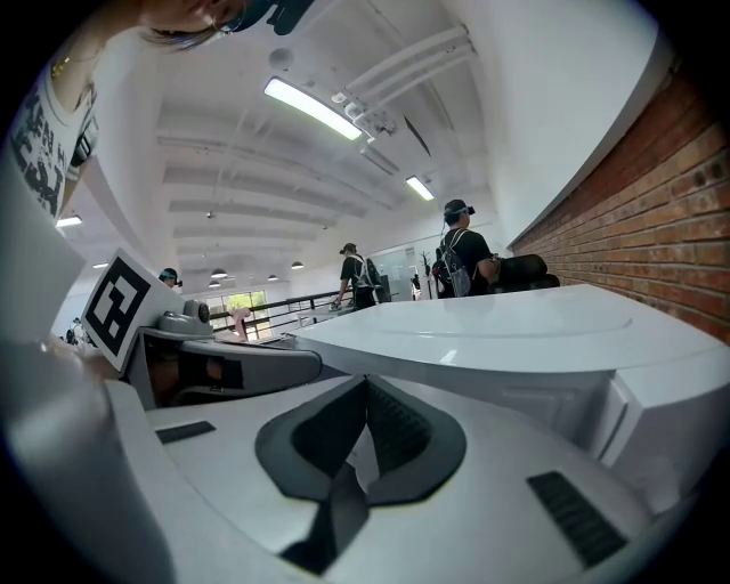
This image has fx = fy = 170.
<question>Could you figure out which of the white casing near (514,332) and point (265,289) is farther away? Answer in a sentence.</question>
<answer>Seen from the camera, of the white casing near (514,332) and point (265,289) the further one is point (265,289).</answer>
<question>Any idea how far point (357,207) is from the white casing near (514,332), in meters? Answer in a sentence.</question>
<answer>A straight line from point (357,207) to the white casing near (514,332) would be 5.43 m long.</answer>
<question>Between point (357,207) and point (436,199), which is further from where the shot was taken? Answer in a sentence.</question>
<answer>Of the pair point (436,199) and point (357,207), the one farther out is point (357,207).</answer>
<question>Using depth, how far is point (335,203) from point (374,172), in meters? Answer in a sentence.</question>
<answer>A straight line from point (335,203) to point (374,172) would be 1.48 m long.</answer>
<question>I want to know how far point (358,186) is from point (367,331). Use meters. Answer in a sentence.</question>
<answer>The actual distance between point (358,186) and point (367,331) is close to 4.16 m.</answer>
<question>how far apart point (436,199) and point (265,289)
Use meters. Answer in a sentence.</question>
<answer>The Euclidean distance from point (436,199) to point (265,289) measures 5.77 m.</answer>
